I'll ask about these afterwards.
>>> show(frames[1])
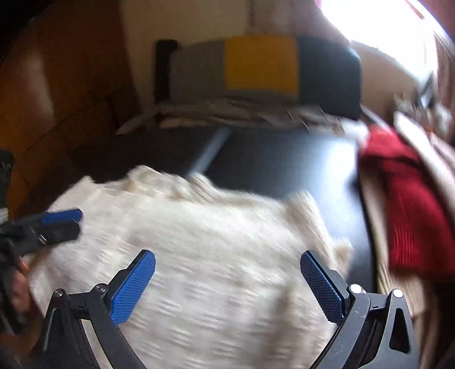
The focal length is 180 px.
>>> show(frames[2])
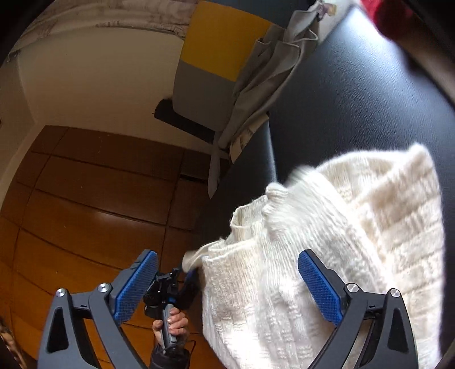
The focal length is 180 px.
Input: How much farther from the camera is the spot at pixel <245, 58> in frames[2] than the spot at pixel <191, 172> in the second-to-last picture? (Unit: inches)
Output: 12.5 inches
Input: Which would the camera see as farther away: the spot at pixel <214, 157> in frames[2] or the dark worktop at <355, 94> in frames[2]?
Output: The spot at pixel <214, 157> in frames[2]
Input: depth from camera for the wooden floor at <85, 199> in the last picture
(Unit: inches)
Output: 40.3 inches
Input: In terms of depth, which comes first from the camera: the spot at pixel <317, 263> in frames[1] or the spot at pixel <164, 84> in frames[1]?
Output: The spot at pixel <317, 263> in frames[1]
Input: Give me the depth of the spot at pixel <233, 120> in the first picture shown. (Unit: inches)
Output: 27.2 inches
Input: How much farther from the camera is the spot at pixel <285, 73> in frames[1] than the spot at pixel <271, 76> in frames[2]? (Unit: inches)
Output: 7.0 inches
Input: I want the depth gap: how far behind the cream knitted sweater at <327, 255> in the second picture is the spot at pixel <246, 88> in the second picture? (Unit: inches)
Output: 19.8 inches
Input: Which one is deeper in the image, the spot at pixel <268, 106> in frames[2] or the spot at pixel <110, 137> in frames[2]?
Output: The spot at pixel <110, 137> in frames[2]
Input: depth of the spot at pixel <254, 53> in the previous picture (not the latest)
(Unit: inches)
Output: 26.7 inches
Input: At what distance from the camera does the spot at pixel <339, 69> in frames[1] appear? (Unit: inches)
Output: 22.8 inches
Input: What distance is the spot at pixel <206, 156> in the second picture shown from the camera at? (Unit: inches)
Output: 60.4 inches
